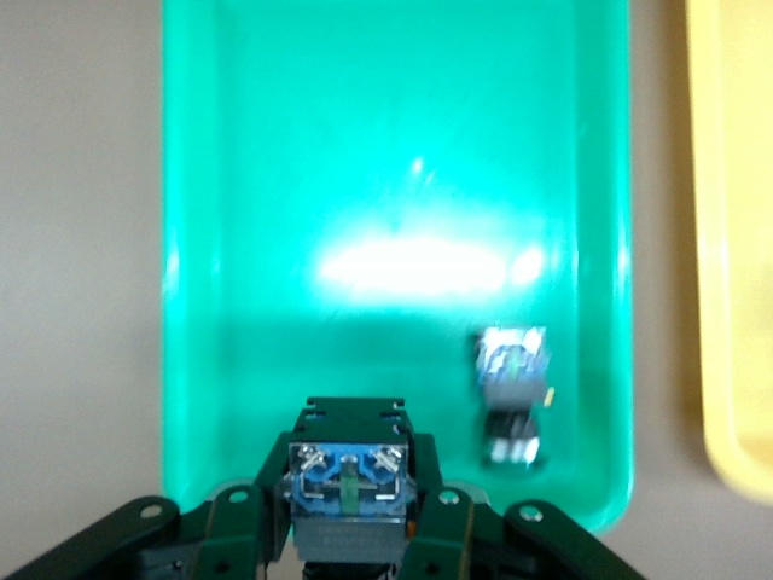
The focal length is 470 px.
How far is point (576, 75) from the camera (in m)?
0.272
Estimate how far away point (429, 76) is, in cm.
27.5
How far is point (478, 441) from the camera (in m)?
0.272
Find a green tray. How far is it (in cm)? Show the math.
Pixel: (395, 174)
Endpoints: (164, 265), (629, 265)
Apparent size = 629 - 164 = 465 px
Real size ≈ 25.4 cm
Depth = focal length × real size / apparent size = 470 × 25.4 / 465 = 25.7 cm
